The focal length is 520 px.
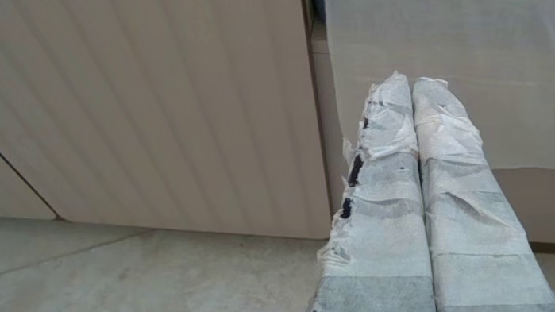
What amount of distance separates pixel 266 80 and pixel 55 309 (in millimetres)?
523

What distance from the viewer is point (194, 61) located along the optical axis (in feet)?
1.61

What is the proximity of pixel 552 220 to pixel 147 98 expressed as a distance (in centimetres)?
54.1

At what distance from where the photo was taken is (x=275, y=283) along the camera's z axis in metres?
0.78

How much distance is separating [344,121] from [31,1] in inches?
11.86

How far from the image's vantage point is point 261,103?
0.53m

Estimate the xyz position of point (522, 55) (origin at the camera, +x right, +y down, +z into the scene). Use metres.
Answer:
(0.216, -0.089, 0.423)

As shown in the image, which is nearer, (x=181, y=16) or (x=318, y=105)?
(x=181, y=16)

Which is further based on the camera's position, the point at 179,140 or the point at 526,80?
the point at 179,140

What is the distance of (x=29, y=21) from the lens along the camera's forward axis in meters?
0.48

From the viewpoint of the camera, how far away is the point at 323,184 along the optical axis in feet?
2.09

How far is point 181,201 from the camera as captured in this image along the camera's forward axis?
0.73 metres

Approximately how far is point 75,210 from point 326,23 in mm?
510

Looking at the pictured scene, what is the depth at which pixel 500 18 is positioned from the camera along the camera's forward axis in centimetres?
41.2

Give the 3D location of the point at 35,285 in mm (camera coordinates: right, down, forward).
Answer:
(-348, 189, 840)

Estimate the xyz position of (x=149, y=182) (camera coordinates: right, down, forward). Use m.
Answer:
(-0.158, 0.033, 0.696)

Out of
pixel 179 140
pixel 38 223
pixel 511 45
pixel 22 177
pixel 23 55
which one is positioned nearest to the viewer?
pixel 511 45

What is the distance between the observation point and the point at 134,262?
83.6 centimetres

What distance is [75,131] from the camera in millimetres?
621

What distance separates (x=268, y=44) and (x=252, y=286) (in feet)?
1.44

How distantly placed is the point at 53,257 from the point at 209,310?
26.6 centimetres

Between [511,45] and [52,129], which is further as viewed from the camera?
[52,129]

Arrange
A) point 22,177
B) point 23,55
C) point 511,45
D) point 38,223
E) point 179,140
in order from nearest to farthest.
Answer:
1. point 511,45
2. point 23,55
3. point 179,140
4. point 22,177
5. point 38,223
